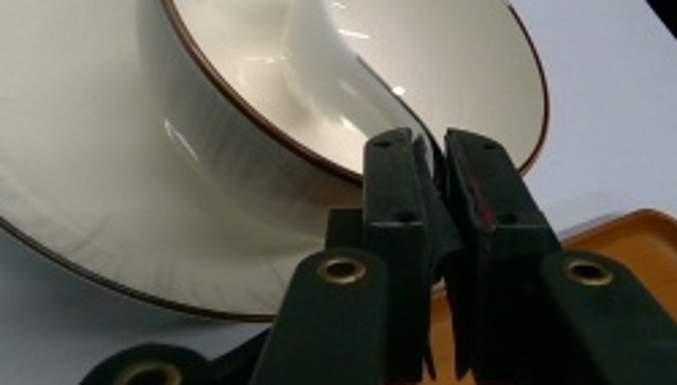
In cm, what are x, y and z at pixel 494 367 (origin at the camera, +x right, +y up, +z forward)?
(2.1, -2.4, 8.1)

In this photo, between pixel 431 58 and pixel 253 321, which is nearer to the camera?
pixel 253 321

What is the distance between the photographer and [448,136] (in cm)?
11.2

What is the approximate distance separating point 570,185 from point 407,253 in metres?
0.22

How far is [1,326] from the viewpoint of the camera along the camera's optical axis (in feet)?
0.47

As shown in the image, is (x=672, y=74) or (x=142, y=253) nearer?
(x=142, y=253)

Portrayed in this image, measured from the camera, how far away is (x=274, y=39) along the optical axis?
188 mm

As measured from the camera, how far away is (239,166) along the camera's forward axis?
4.95 inches

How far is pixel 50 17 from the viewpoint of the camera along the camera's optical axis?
179mm

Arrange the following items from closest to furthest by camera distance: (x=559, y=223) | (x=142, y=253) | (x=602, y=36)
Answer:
(x=142, y=253)
(x=559, y=223)
(x=602, y=36)

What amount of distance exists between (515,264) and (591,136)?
259 mm

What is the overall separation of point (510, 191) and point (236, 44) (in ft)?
0.39

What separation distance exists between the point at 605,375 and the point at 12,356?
133 mm

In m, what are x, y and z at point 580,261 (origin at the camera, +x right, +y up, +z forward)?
(0.030, -0.009, 0.072)

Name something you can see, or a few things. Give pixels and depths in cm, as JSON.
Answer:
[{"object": "bowl", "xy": [245, 1], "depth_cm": 17.8}, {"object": "spoon", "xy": [339, 71], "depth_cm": 16.7}]

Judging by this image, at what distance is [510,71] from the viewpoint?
0.18 m

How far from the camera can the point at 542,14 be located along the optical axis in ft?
1.17

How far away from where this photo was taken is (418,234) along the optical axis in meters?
0.08
